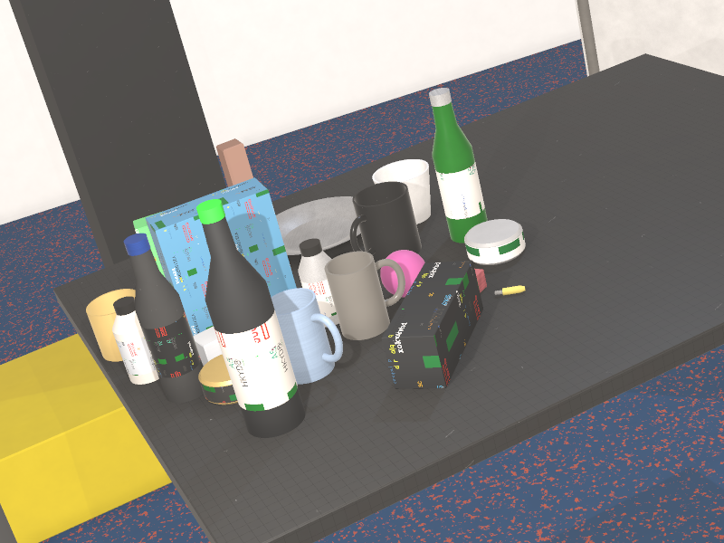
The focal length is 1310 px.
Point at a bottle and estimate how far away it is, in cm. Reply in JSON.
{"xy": [455, 169], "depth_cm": 191.4}
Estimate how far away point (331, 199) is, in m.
2.189
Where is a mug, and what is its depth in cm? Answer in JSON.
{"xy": [306, 334], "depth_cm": 167.8}
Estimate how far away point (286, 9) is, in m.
5.049
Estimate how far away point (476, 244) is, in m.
1.876
